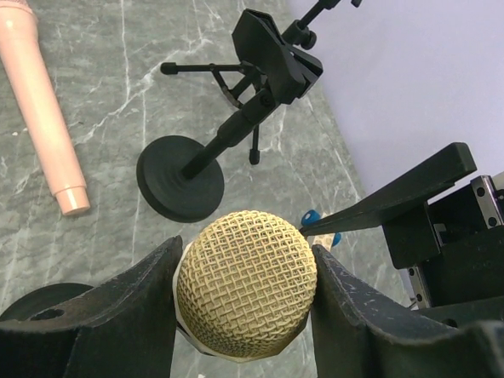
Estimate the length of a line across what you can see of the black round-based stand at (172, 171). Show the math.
Real span ≈ 10.6 cm
Endpoints: (149, 145), (210, 214)
Span in pixels = sqrt((210 - 149)^2 + (214 - 145)^2) = 92 px
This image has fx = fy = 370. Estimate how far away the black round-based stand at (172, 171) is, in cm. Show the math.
Depth = focal length * real span / span in pixels = 370 * 10.6 / 92 = 42.6 cm
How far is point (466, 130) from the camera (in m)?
0.585
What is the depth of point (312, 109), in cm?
67.2
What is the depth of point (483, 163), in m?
0.574
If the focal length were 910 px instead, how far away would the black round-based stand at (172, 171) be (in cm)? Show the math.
Depth = focal length * real span / span in pixels = 910 * 10.6 / 92 = 104.8 cm
